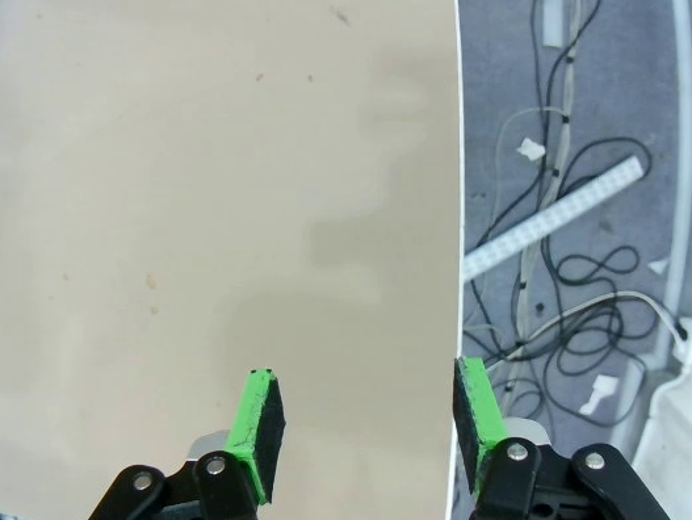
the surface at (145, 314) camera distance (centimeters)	35.2
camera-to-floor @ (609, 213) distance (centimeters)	104.7
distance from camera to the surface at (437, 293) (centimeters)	31.0
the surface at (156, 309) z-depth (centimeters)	35.0
